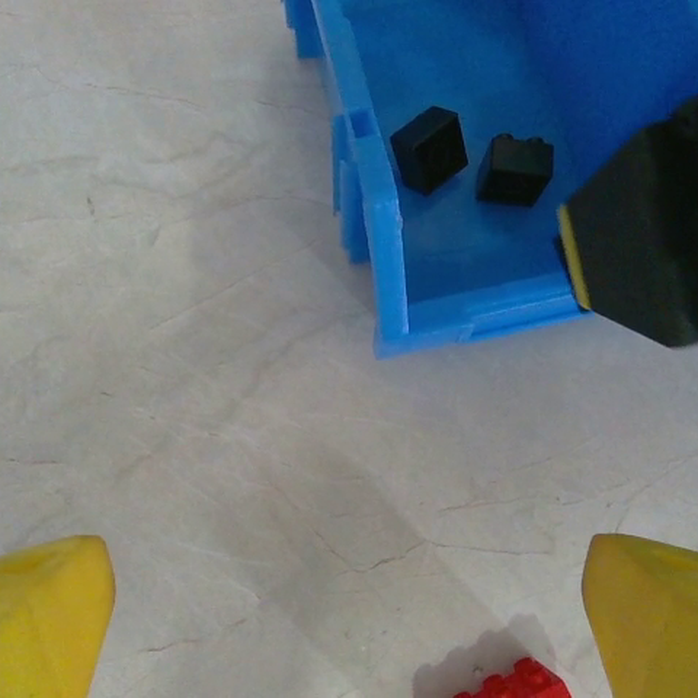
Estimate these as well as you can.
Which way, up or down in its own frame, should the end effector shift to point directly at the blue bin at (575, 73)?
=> It's up in the gripper's frame.
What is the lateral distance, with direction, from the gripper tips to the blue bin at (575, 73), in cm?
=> It comes to 12.5 centimetres right.
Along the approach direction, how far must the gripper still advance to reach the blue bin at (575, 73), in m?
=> About 0.270 metres along the axis.
